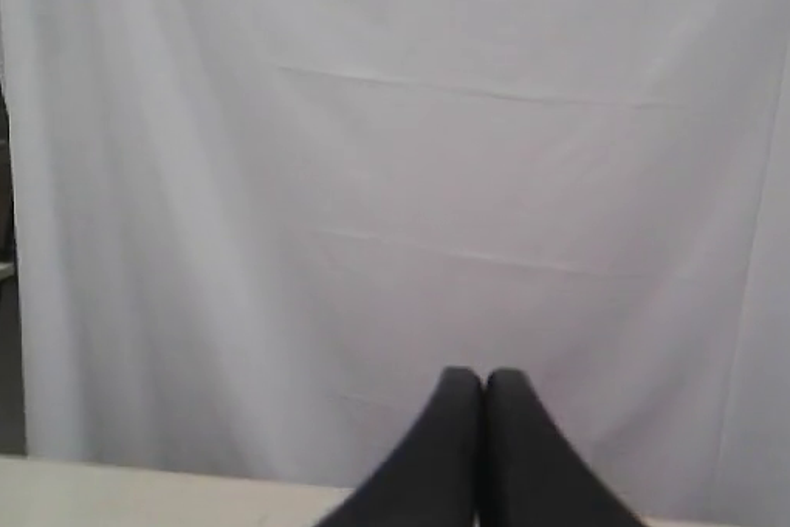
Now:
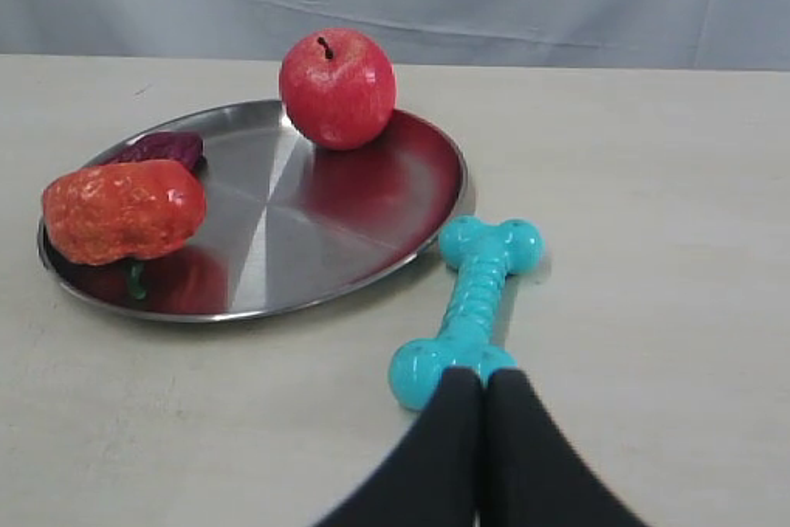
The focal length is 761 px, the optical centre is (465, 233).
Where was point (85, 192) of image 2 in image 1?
out of view
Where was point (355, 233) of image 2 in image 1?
out of view
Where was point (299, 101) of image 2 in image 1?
out of view
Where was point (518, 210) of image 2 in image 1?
out of view
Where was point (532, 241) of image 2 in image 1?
out of view
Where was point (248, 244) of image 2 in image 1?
out of view
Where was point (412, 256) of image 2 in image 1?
out of view
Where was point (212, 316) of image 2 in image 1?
out of view
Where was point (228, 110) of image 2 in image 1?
out of view
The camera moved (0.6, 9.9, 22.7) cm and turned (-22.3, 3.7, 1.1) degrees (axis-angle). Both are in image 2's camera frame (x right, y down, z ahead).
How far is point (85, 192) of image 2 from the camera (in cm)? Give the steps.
In image 1: out of view, so can't triangulate
Depth by eye ≈ 41.0 cm
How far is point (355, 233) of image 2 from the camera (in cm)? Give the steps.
In image 1: out of view, so can't triangulate
Depth by eye ≈ 47.6 cm
